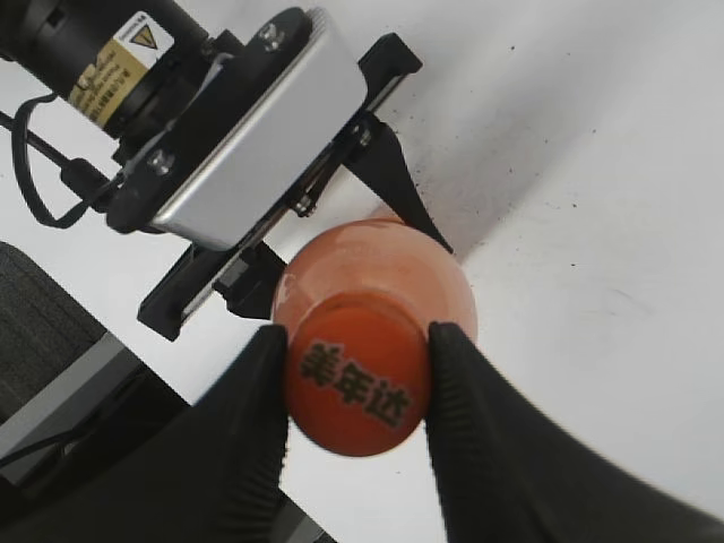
- My fingers need to get to the orange cap at (358, 362). Left or right, up or down, forward or back, by how much each? Answer in cm. Number only. Count left and down and forward as positive.
= [0.0, -1.3, -1.6]
- Fingertips: closer than 0.94 centimetres to the bottle at (358, 300)? Answer yes or no.
= no
